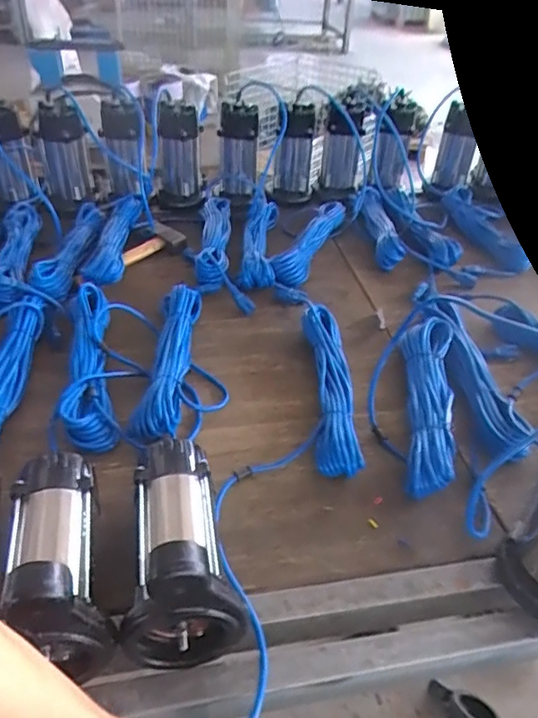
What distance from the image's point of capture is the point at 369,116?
1.298m

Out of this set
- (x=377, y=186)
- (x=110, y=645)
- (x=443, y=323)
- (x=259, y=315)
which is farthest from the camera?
(x=377, y=186)

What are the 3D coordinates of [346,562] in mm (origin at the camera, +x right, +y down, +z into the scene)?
(93, 243, 670)

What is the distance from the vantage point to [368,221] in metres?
1.293

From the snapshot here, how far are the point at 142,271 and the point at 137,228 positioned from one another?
0.139 meters

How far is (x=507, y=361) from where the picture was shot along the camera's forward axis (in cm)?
94.6

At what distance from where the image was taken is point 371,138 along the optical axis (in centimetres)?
129.7

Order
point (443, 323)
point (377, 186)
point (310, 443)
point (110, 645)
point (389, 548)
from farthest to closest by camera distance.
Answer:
point (377, 186)
point (443, 323)
point (310, 443)
point (389, 548)
point (110, 645)

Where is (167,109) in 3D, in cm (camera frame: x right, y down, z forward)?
(-21.9, -53.9, 121.6)

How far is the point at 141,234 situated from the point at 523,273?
81.6 centimetres

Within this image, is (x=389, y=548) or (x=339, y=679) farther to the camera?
(x=389, y=548)

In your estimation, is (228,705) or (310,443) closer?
(228,705)

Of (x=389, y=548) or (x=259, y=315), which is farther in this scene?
(x=259, y=315)

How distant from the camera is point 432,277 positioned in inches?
44.82

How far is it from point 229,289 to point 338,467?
0.436 metres

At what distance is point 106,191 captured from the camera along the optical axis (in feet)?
4.367

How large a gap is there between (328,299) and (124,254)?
42.3cm

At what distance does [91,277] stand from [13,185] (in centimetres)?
37.1

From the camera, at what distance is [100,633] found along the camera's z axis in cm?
52.2

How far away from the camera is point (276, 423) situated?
32.49 inches

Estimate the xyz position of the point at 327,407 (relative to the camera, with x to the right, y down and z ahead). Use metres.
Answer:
(0.085, 0.071, 0.815)

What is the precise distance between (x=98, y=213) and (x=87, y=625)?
0.932m

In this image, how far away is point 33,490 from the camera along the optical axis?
2.028 feet
